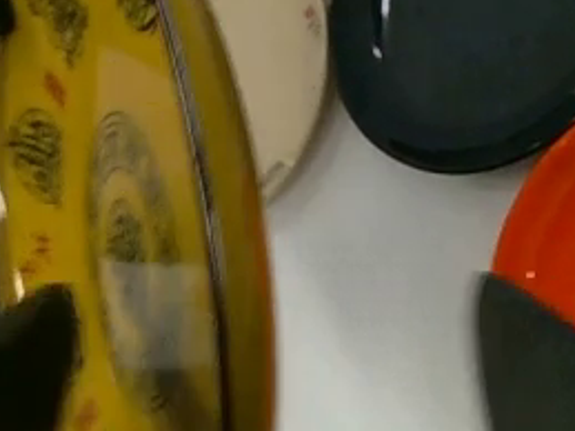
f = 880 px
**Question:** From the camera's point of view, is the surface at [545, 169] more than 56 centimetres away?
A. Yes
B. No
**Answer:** B

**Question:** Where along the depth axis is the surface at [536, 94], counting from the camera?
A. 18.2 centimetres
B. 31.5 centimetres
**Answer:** B

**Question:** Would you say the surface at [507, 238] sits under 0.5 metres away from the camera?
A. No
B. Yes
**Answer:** B

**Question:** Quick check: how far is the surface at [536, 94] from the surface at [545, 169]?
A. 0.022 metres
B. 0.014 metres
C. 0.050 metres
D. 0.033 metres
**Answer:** D

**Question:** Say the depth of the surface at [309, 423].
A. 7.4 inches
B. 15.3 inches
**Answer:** B

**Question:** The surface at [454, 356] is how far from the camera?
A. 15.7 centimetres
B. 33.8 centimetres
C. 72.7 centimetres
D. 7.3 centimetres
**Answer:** B

